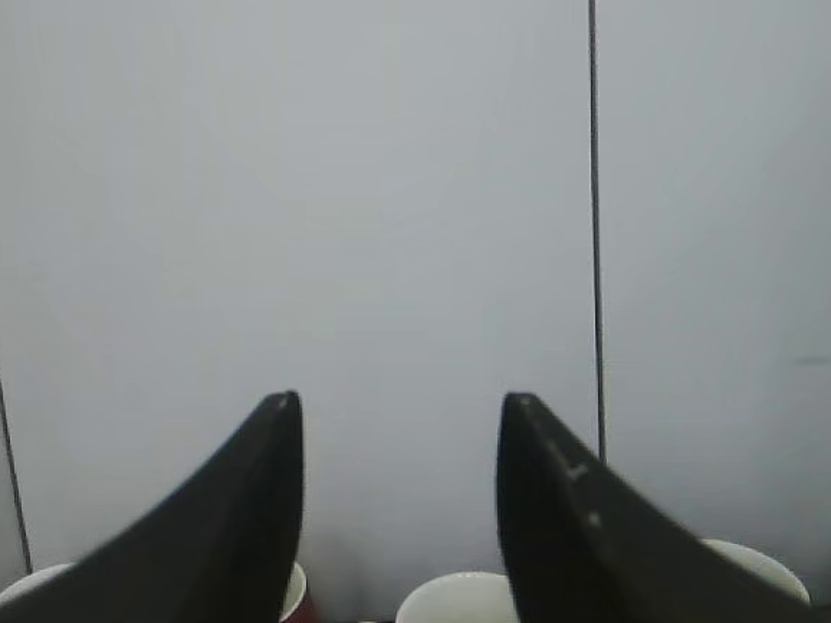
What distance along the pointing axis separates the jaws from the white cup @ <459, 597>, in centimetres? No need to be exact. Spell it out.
twenty centimetres
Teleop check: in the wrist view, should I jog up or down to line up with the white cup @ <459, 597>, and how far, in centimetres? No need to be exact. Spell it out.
down twenty-four centimetres
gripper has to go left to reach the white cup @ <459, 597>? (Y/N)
N
